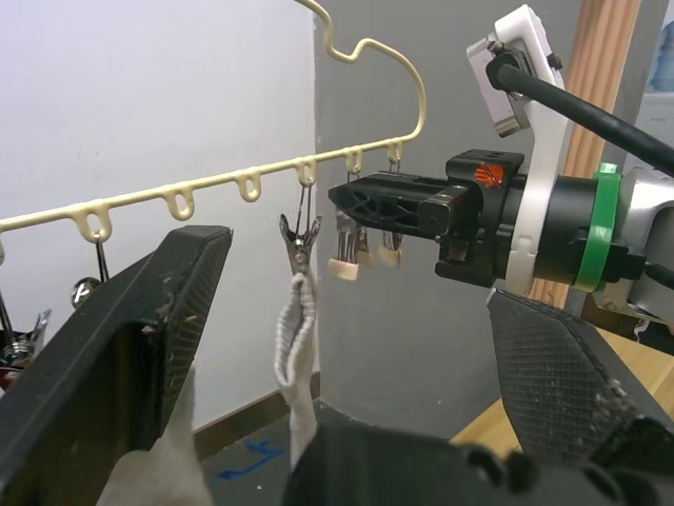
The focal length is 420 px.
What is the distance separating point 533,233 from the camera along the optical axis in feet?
0.575

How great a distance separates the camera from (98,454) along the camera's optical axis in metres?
0.066

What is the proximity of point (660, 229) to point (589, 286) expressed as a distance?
1.33 inches

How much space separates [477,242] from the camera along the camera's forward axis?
0.620 feet

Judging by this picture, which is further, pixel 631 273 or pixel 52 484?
pixel 631 273

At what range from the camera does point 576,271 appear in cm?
17.5

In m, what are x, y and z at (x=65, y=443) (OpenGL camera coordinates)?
(-0.039, -0.028, -0.061)

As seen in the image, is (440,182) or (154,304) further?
(440,182)

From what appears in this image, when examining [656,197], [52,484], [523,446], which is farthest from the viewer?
[656,197]

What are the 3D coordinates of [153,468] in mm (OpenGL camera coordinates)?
(-42, -50, -97)

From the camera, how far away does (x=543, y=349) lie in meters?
0.083

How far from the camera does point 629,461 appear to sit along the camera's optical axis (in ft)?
0.206

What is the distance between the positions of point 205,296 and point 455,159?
5.79 inches

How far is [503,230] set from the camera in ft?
0.599

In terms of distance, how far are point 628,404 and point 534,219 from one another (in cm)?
12.4

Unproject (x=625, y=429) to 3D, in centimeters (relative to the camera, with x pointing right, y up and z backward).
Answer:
(4.4, -2.7, -6.3)

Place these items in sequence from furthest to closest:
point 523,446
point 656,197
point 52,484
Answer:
point 656,197 > point 523,446 > point 52,484

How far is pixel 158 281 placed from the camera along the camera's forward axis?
71mm

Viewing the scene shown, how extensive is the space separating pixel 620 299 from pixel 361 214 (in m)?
0.119

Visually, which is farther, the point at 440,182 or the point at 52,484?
the point at 440,182

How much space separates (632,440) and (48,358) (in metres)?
0.088

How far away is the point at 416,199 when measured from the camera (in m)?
0.177

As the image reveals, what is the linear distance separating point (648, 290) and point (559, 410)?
0.127m
